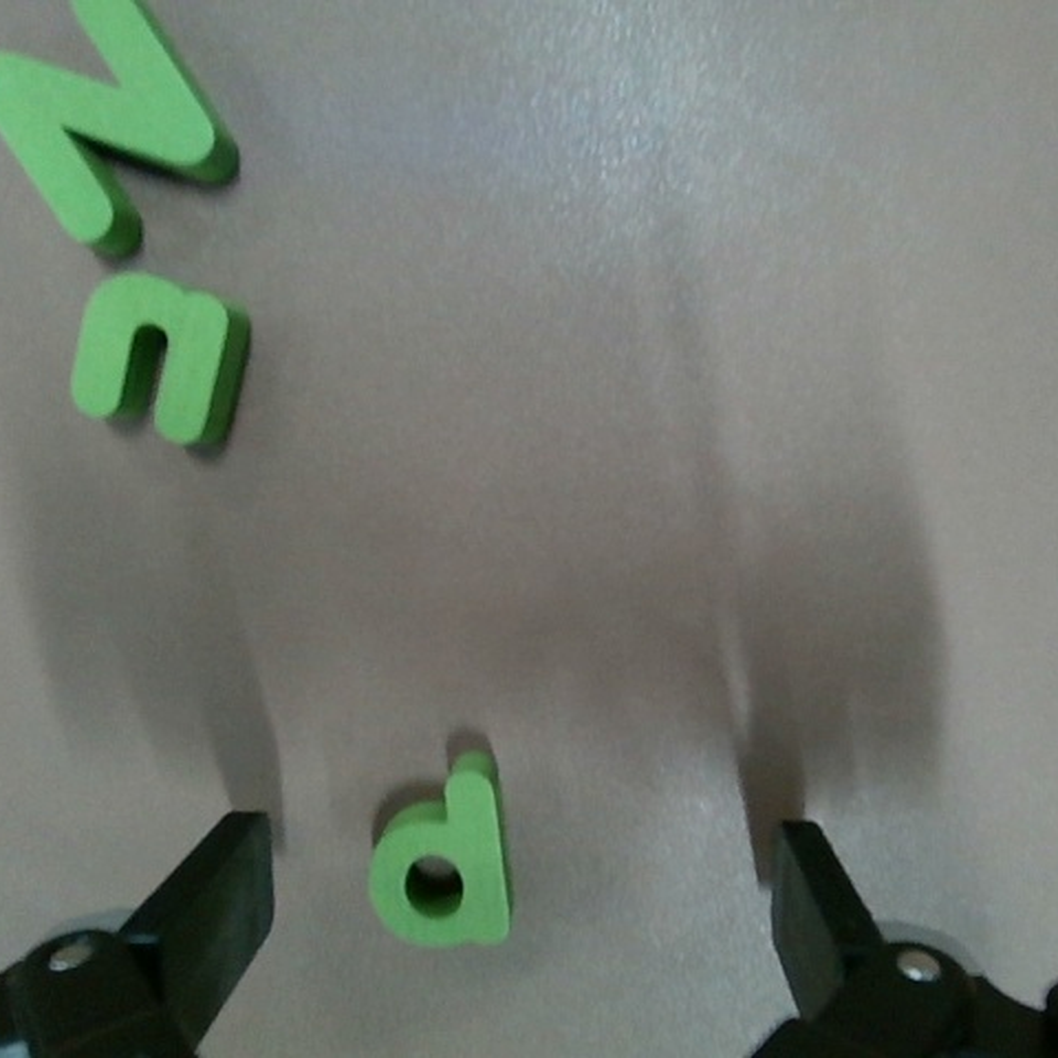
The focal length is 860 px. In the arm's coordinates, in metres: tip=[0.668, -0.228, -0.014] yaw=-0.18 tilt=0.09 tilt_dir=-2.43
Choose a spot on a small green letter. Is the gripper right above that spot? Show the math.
Small green letter: pixel (426, 909)
Where the gripper would land: (524, 861)
Error right in the picture ≈ -0.016 m
Error up in the picture ≈ -0.002 m
Picture right, in the arm's axes = (cos(yaw), sin(yaw)) = (cos(-0.18), sin(-0.18)) = (0.984, -0.179)
Picture up, in the arm's axes = (-sin(yaw), cos(yaw)) = (0.179, 0.984)
Move = error right * picture right + error up * picture up = -0.016 * (0.984, -0.179) + (-0.002) * (0.179, 0.984) = (-0.016, 0.001) m
Target = tip + move = (0.668, -0.228) + (-0.016, 0.001) = (0.652, -0.227) m
Distance to move = sqrt((-0.016)^2 + 0.001^2) = 0.016 m
Lined up (within 0.02 m)? 0.016 < 0.02, so yes
